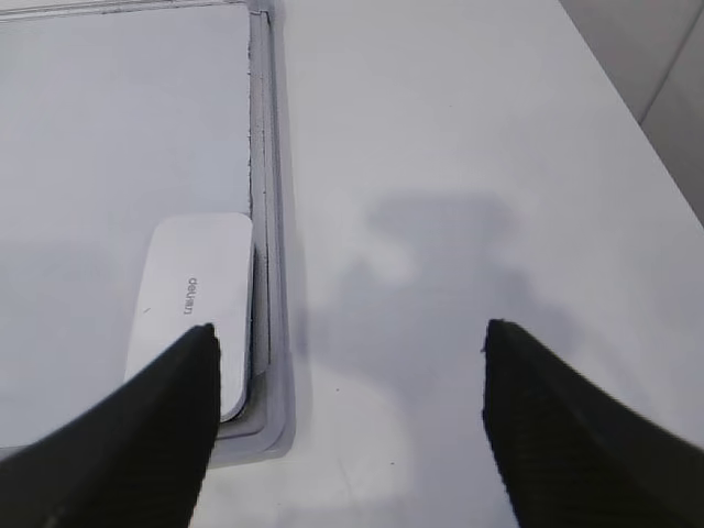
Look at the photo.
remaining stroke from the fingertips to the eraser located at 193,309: 6.3 inches
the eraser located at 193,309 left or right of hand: left
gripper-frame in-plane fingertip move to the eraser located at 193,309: left: 3.3 inches / down: 3.3 inches
